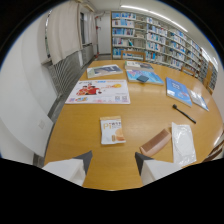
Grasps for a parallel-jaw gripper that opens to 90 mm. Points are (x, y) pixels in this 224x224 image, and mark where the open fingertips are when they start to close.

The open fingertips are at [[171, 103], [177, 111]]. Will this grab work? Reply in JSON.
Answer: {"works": true}

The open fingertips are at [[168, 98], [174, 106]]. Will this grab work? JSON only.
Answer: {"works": false, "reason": "finger_hits_object"}

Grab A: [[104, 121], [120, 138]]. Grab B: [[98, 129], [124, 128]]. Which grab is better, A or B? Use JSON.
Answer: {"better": "B", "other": "too_narrow"}

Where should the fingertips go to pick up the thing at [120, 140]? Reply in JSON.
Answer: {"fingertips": [[98, 131], [124, 128]]}

